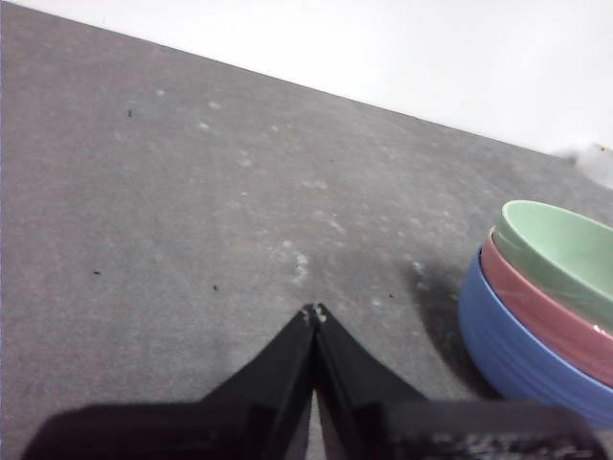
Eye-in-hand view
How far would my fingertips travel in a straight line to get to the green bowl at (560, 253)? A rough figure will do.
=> about 31 cm
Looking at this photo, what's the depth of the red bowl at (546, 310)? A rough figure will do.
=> about 25 cm
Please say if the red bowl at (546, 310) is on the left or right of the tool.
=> right
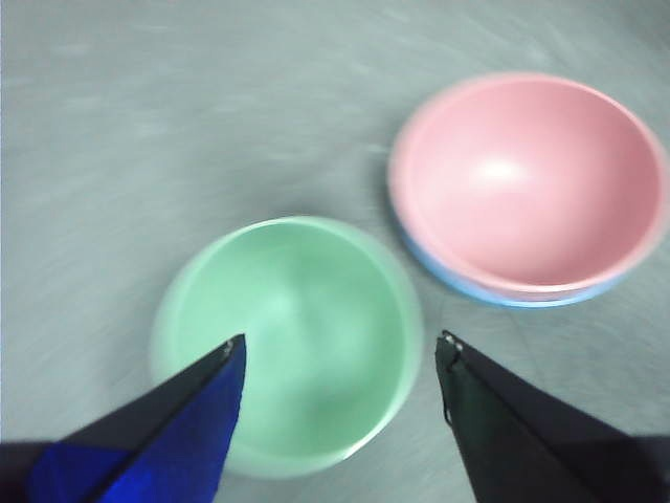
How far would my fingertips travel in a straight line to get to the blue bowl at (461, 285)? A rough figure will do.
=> about 21 cm
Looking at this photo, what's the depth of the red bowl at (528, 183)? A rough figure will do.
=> about 36 cm
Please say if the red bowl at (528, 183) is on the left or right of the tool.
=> right
